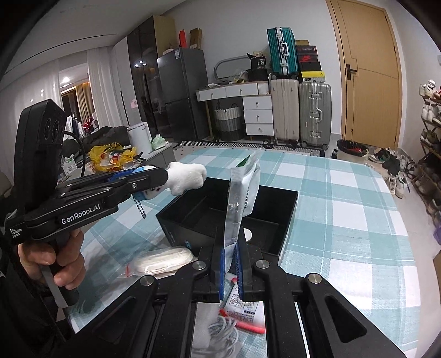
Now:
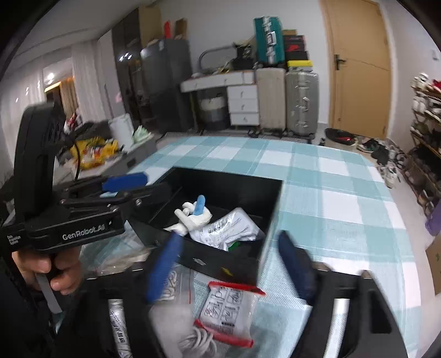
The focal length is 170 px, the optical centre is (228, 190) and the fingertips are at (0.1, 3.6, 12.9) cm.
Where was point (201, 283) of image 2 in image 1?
[225, 279]
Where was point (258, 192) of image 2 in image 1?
[275, 201]
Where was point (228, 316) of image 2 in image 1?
[250, 305]
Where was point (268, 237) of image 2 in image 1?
[284, 241]
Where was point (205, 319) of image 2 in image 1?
[230, 308]
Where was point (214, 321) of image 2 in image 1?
[237, 310]
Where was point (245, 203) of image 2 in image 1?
[263, 211]
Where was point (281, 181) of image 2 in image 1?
[296, 192]
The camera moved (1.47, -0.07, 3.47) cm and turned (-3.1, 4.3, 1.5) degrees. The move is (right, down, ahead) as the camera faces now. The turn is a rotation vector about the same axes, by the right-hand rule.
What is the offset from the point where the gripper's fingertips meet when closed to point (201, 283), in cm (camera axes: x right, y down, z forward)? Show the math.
Same point in image 1: (225, 279)
Lens distortion: large, but it mostly cancels out here
Without the rotation = (225, 279) rotated by (3.1, -4.3, -1.5) degrees = (215, 268)
Parallax in y = 268 − 283 = -15 px
Pixels from centre = 268 − 190 = 78 px
Depth = (focal length × move down − pixels from centre × move ahead) ÷ parallax = (170 × (-0.07) − 78 × 3.47) ÷ (-15) = (-11.9 − 270.66) ÷ (-15) = -282.56 ÷ (-15) = 18.8 cm
Right of the camera ≈ -3.4 cm
Down from the camera ≈ 11.6 cm
From the fingertips = (right, down, depth) − fingertips = (-3.4, 11.6, 18.8) − (0.1, 3.6, 12.9) = (-3.5, 8.0, 5.9) cm
Would the fingertips close on that exact spot? no
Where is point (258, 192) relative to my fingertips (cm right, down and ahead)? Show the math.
Same point in image 1: (275, 201)
Lens distortion: small
Without the rotation = (275, 201) rotated by (3.1, -4.3, -1.5) degrees = (262, 191)
Parallax in x = 262 − 258 = 4 px, too small to triangulate
Depth by eye ≈ 22.7 cm
Right of the camera = (x − centre x) × depth ÷ focal length = (258 − 228) × 22.7 ÷ 170 = 4.0 cm
Down from the camera = (y − centre y) × depth ÷ focal length = (192 − 190) × 22.7 ÷ 170 = 0.3 cm
From the fingertips = (right, down, depth) − fingertips = (4.0, 0.3, 22.7) − (0.1, 3.6, 12.9) = (3.9, -3.3, 9.8) cm
Would the fingertips close on that exact spot? no
